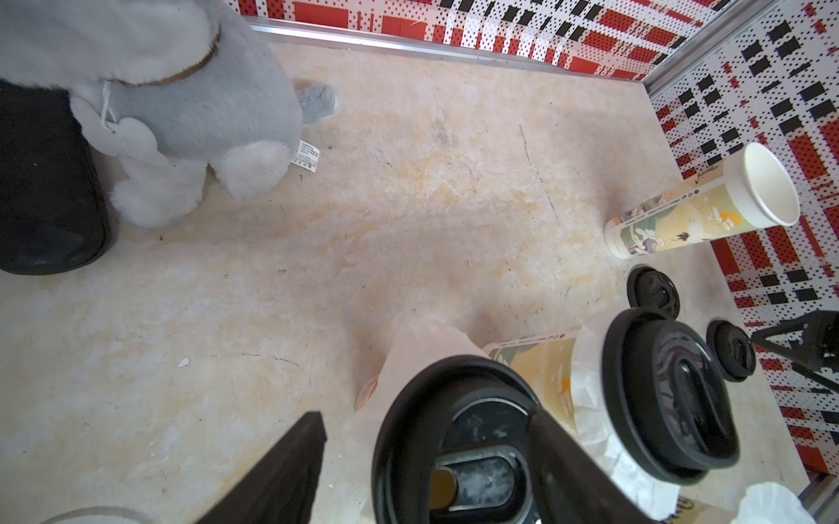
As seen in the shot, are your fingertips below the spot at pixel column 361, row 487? No.
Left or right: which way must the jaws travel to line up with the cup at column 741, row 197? Right.
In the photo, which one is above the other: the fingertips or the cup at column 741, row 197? The cup at column 741, row 197.
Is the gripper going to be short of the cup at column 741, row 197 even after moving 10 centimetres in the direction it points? Yes.
